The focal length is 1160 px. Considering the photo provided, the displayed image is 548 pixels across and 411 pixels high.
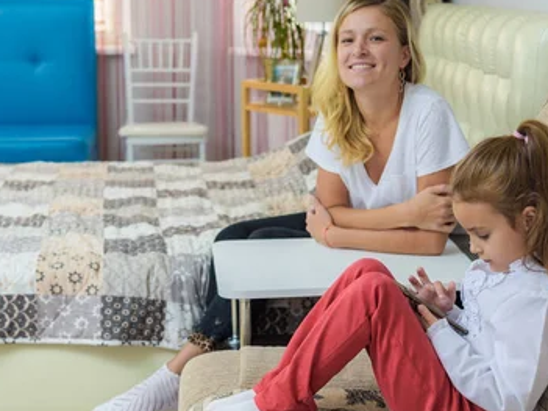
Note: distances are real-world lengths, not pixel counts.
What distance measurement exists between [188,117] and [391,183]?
12.4ft

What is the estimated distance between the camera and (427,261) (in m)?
2.41

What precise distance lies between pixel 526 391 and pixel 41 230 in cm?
177

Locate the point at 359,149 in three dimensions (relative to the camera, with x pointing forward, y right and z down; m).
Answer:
(2.51, 0.19, -0.12)

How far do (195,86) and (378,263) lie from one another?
4404mm

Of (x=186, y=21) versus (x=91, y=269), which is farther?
(x=186, y=21)

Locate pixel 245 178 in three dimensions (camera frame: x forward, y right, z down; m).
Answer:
(4.03, -0.10, -0.09)

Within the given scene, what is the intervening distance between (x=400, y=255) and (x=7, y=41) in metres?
3.77

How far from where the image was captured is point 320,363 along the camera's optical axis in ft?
5.97

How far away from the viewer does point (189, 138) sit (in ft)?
18.8

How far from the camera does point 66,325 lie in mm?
2818

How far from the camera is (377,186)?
8.35 ft

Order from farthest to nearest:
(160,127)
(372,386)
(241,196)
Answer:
(160,127), (241,196), (372,386)

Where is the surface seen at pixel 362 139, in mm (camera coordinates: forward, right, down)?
(2518, 193, -142)

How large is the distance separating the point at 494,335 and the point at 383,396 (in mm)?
264

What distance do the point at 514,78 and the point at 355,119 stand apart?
789 mm

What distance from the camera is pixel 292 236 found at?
2801 millimetres

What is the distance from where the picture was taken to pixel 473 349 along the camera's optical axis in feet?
6.01

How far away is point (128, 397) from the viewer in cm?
269

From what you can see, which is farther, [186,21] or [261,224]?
[186,21]

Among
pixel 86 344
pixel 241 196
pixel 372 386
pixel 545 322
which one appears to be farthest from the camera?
pixel 241 196

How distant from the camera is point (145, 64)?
20.4 feet
